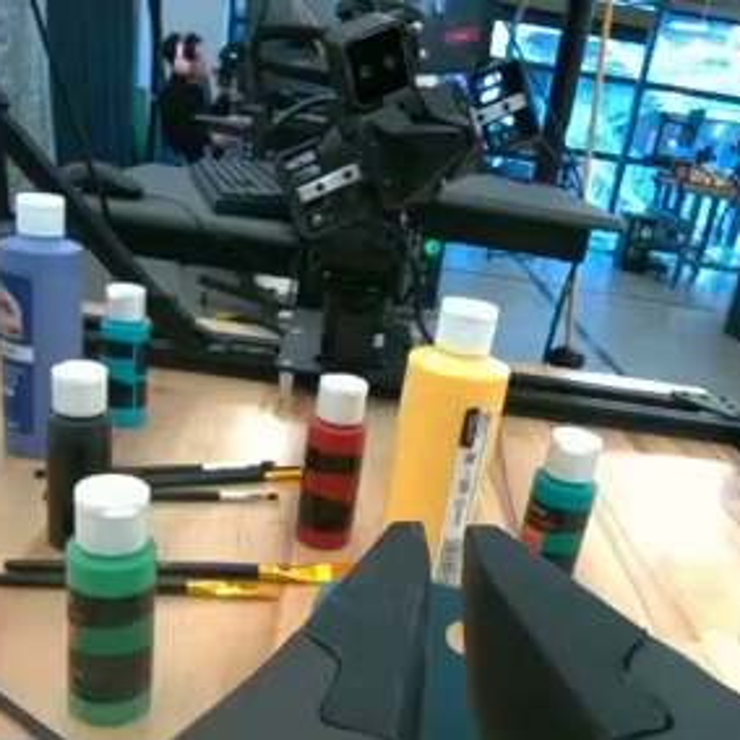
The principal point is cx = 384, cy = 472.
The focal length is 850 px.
Operator: Tell me the x, y and z of the small paint bottle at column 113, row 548 as seen from the camera, in cm, with x right, y down, z forward.
Robot: (-9.6, 2.7, 30.8)
